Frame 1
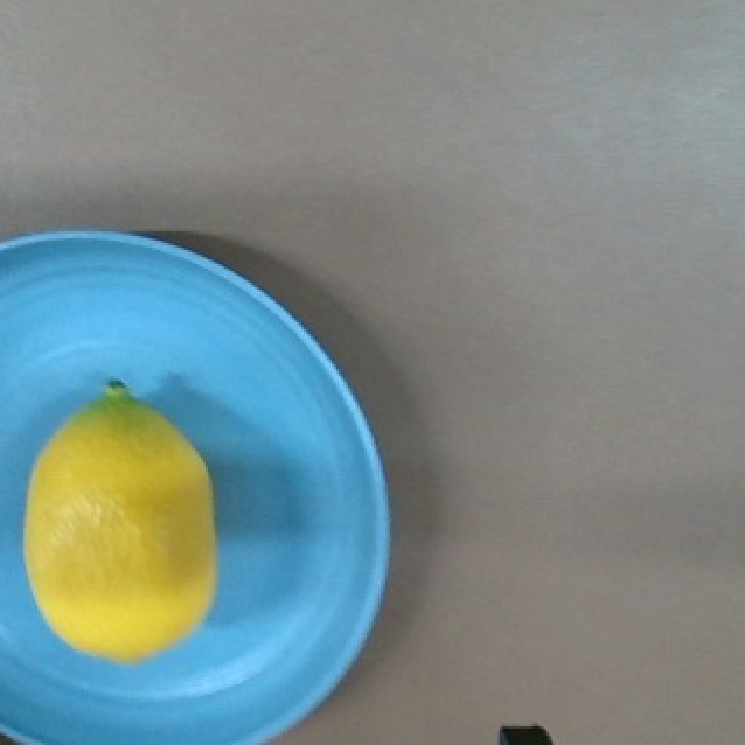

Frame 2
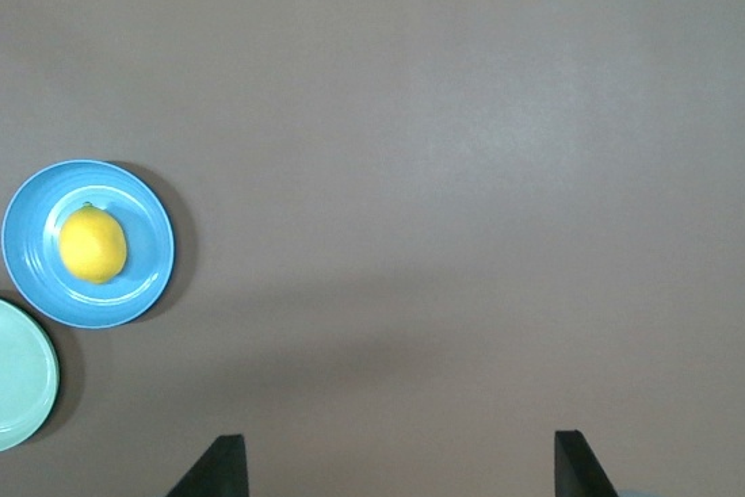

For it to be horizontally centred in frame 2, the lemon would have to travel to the right.
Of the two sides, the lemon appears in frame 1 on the left.
